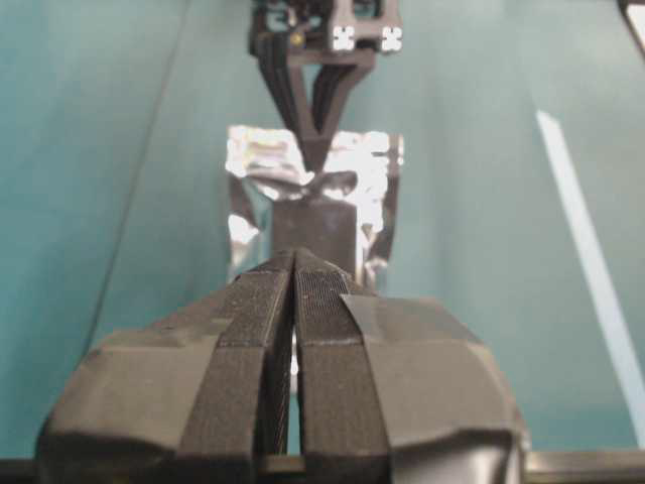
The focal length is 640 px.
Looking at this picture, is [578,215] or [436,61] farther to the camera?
[436,61]

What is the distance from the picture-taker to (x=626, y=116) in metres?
0.56

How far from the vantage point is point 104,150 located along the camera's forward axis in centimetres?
51.6

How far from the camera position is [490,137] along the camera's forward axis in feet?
1.76

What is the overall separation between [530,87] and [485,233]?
0.20m

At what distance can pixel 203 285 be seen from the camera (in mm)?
428

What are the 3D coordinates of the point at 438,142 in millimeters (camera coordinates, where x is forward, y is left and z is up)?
(531, -106, 79)

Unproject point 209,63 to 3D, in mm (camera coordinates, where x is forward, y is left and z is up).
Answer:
(601, 95, 164)

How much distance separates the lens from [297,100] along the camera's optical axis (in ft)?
1.11

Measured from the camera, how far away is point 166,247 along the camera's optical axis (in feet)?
1.47

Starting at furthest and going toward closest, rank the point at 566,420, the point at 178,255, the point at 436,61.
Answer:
the point at 436,61 → the point at 178,255 → the point at 566,420

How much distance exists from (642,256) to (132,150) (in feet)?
1.29

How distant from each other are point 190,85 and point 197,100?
0.02 metres

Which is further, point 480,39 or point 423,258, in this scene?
point 480,39

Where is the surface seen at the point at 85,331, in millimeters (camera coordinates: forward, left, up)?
(402, 142, -59)

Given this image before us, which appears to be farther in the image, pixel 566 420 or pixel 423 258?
pixel 423 258

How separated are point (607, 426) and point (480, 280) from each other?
0.389ft

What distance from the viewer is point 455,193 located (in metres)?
0.49

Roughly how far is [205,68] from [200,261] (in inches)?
9.20

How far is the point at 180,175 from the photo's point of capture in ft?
1.63

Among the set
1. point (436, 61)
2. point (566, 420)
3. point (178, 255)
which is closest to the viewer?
point (566, 420)

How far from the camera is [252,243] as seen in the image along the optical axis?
17.36 inches

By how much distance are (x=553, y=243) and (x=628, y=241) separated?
56mm
